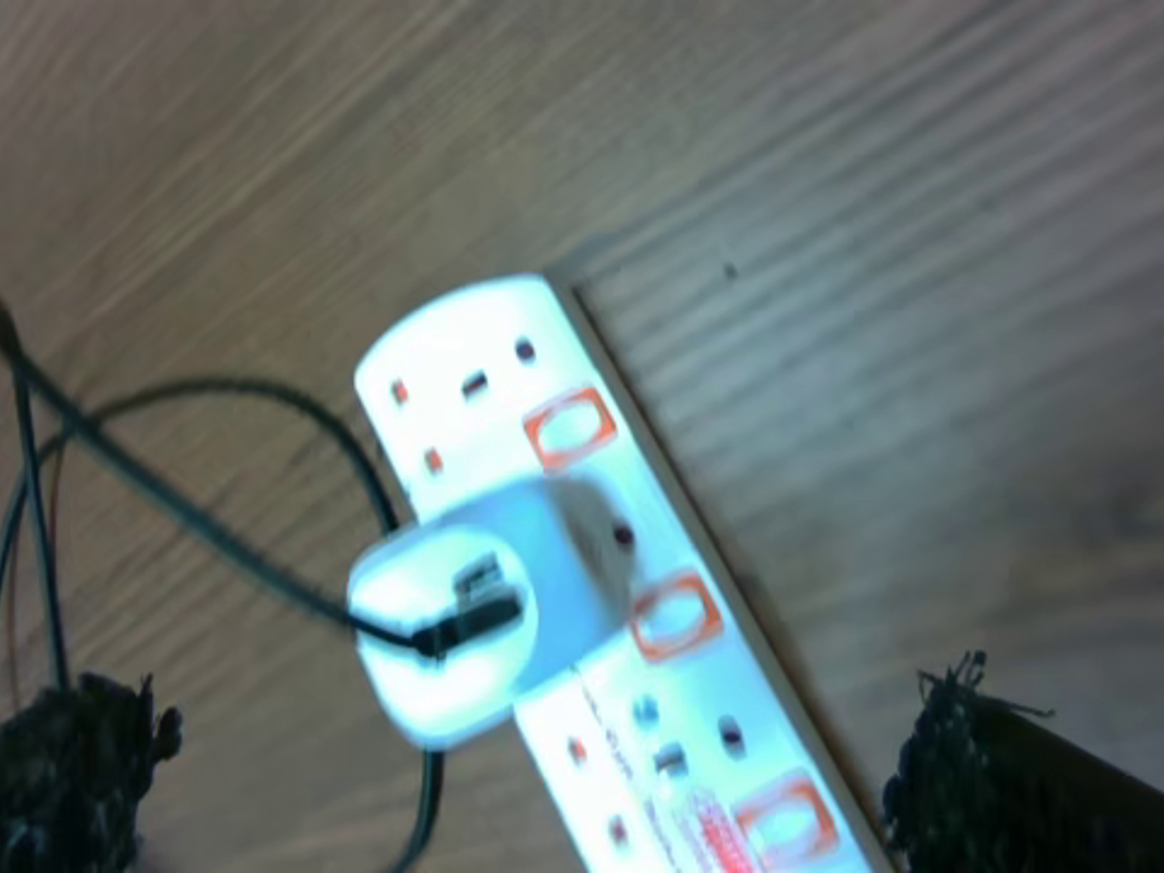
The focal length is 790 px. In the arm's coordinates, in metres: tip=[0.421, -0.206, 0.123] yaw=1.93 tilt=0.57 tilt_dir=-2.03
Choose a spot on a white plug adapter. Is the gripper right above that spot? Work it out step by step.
White plug adapter: pixel (525, 546)
Going straight down, the gripper lands at: (718, 561)
Gap right in the picture ≈ -0.034 m
Gap up in the picture ≈ 0.009 m
Picture right, in the arm's axes = (cos(yaw), sin(yaw)) = (cos(1.93), sin(1.93)) = (-0.352, 0.936)
Picture up, in the arm's axes = (-sin(yaw), cos(yaw)) = (-0.936, -0.352)
Move = gap right · picture right + gap up · picture up = -0.034 · (-0.352, 0.936) + 0.009 · (-0.936, -0.352) = (0.004, -0.035) m
New position = tip + move = (0.421, -0.206) + (0.004, -0.035) = (0.425, -0.241) m
Length of the move = √(0.004² + (-0.035)²) = 0.035 m
Lined up (within 0.02 m)? 0.035 ≥ 0.02, so no
